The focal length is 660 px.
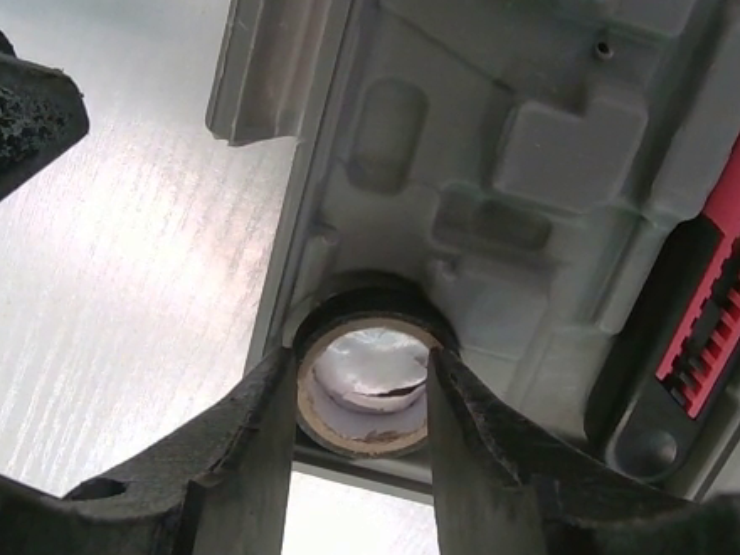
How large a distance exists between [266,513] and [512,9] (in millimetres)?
108

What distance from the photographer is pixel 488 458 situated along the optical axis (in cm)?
8.5

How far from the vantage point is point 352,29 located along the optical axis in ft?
0.417

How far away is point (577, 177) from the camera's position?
139 millimetres

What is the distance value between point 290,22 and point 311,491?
0.449 feet

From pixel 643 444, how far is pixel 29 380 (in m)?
0.168

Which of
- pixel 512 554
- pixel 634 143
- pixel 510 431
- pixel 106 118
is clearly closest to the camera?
pixel 512 554

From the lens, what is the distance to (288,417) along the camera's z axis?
12.1cm

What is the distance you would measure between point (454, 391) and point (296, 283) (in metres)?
0.054

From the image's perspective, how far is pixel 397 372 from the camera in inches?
6.30

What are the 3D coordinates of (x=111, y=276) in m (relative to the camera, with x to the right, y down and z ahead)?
(-0.068, 0.000, 0.173)

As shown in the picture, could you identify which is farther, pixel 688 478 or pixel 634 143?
pixel 688 478

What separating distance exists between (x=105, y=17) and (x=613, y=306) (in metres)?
0.137

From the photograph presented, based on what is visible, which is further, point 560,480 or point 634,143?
point 634,143

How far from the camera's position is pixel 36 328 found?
0.180 m

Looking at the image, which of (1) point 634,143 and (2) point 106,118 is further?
(2) point 106,118

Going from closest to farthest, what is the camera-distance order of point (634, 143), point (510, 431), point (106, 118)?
point (510, 431), point (634, 143), point (106, 118)

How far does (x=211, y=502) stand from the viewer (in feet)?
0.226

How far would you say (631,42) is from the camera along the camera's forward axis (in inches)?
5.32

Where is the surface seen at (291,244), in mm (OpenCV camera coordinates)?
(-17, -7, 144)

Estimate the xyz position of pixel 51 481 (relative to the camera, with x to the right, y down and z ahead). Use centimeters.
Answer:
(-9.9, 6.3, 20.1)

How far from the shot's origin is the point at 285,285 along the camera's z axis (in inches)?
5.90

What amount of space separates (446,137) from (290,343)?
60mm
